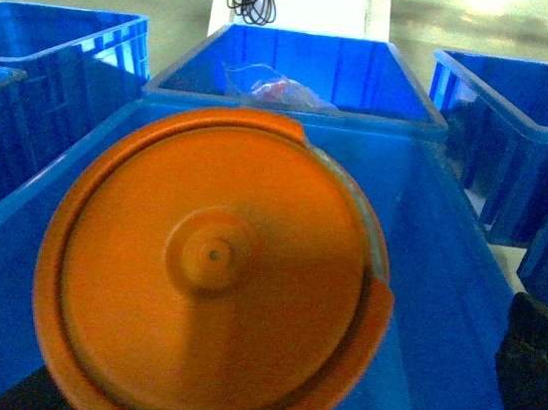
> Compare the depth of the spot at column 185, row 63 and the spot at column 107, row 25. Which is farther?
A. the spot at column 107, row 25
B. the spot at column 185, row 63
A.
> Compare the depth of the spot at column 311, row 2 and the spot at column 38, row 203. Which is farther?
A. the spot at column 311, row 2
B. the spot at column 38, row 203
A.
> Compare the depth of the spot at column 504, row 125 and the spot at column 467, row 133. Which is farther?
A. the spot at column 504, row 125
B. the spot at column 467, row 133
B.
